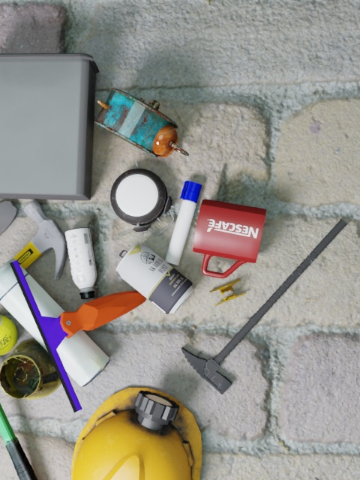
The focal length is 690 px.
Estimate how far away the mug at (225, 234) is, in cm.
105.6
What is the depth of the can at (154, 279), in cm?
108.6
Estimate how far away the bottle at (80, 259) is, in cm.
112.4
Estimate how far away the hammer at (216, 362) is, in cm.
107.2
